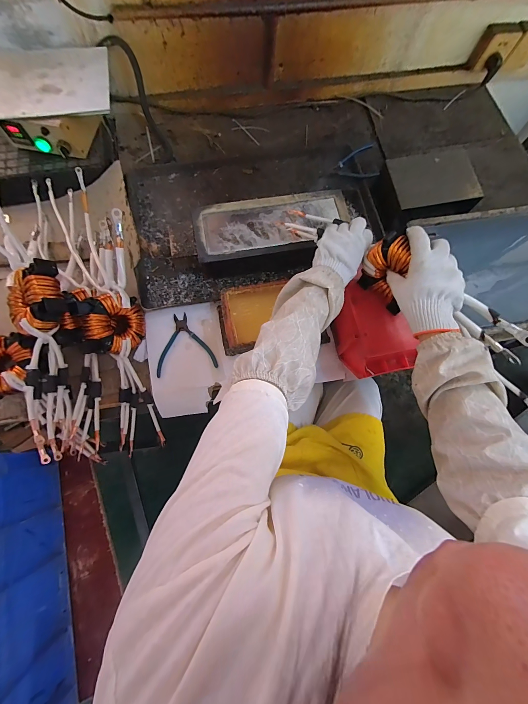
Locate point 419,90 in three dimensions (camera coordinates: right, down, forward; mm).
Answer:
(475, -797, 859)

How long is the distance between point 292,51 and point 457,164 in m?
0.521

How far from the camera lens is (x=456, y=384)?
360mm

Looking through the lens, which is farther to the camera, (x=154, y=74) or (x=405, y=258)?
(x=154, y=74)

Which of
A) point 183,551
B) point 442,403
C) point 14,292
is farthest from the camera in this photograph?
point 14,292

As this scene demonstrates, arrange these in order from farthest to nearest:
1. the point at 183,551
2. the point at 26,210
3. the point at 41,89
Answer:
the point at 26,210 → the point at 41,89 → the point at 183,551

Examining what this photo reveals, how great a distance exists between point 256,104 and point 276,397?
96.3cm

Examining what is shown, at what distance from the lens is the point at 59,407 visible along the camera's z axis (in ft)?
1.774

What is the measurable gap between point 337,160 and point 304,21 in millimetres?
316

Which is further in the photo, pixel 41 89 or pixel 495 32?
pixel 495 32

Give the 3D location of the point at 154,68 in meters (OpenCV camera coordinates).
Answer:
(-0.286, -0.742, 0.736)

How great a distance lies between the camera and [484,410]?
13.55 inches

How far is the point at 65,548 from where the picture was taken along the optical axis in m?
0.613

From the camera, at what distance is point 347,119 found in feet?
2.710

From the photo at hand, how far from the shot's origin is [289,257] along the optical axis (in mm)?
659

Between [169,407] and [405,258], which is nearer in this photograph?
[405,258]

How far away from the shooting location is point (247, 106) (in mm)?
844

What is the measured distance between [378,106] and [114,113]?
767mm

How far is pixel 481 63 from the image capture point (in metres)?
0.817

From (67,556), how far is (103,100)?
0.999 meters

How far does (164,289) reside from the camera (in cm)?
65.2

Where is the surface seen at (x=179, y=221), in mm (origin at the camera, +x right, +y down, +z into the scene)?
(-211, -325, 703)

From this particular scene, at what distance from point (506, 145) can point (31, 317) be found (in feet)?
4.262
